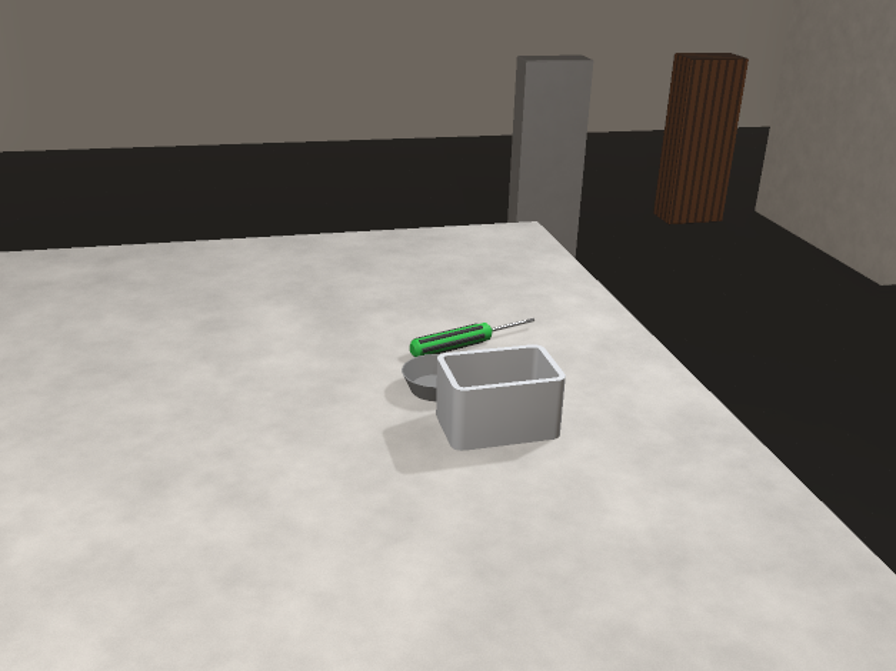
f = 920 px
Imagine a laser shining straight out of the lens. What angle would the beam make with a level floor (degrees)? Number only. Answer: 26
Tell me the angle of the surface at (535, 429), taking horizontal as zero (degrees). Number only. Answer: 90
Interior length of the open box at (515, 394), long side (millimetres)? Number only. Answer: 75
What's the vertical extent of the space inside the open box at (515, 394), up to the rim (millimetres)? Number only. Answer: 45
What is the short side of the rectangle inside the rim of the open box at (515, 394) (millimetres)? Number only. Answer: 49
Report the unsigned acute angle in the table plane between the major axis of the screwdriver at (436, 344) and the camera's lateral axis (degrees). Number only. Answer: 31
